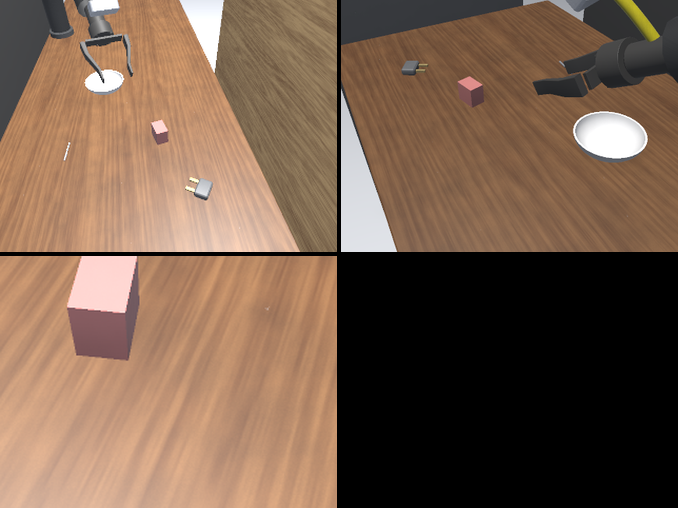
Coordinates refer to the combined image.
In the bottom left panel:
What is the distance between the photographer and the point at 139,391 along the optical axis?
0.897 feet

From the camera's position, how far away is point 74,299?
258 millimetres

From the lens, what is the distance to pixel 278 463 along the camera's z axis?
25.2cm

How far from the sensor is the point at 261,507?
24.0 centimetres

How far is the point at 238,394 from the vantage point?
27.3cm
